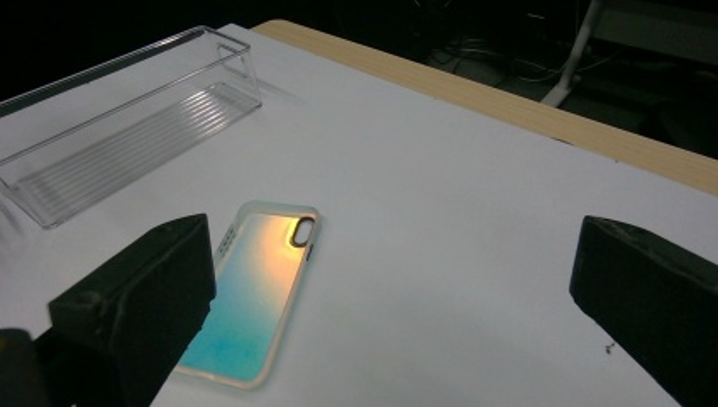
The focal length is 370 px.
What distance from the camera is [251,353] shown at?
242 mm

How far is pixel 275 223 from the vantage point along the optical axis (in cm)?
31.8

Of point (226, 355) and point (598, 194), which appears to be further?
point (598, 194)

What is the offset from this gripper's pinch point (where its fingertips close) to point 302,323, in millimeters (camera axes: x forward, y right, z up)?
(143, -48, -77)

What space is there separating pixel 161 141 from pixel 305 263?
23.8cm

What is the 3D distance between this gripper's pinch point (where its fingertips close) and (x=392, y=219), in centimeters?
20.4

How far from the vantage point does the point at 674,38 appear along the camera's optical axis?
123.5cm

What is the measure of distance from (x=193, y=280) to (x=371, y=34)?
171.2 centimetres

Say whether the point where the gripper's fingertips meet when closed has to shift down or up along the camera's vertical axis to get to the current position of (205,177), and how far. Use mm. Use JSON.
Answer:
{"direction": "up", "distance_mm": 32}

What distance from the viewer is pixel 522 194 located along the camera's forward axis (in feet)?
1.08

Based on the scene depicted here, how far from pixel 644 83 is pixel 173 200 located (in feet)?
6.35

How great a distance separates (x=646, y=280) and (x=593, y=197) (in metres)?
0.30

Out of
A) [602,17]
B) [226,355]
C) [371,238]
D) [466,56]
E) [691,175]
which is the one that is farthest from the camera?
[466,56]

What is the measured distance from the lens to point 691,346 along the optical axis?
0.198 feet

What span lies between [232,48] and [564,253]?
38.9cm

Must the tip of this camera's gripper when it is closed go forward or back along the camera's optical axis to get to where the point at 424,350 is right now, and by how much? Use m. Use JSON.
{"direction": "forward", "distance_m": 0.128}

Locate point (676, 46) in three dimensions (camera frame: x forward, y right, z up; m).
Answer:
(1.246, 1.083, 0.531)

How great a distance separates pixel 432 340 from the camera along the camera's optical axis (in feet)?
0.80

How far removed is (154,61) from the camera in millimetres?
530

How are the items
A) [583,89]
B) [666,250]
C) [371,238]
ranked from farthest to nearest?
[583,89]
[371,238]
[666,250]

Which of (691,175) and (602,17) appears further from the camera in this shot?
(602,17)

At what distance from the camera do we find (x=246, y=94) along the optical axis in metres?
0.46

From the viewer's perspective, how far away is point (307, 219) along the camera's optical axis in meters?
0.32

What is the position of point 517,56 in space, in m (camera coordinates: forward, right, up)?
(1.730, 0.751, 0.689)

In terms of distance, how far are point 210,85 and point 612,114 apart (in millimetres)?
1545

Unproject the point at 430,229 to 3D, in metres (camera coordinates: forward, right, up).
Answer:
(0.307, 0.060, -0.022)

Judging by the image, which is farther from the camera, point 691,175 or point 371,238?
point 691,175
